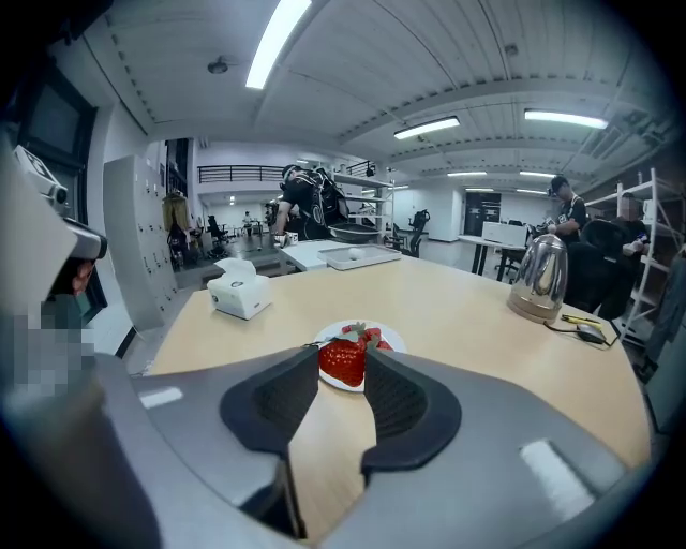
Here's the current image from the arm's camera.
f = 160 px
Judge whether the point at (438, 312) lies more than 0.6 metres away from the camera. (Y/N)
N
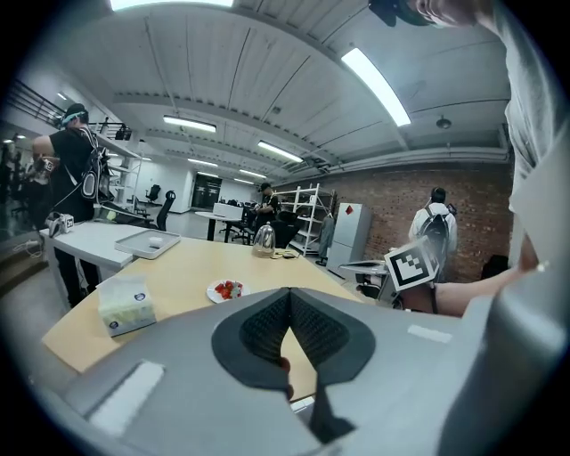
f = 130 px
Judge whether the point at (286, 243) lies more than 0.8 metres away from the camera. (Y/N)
Y
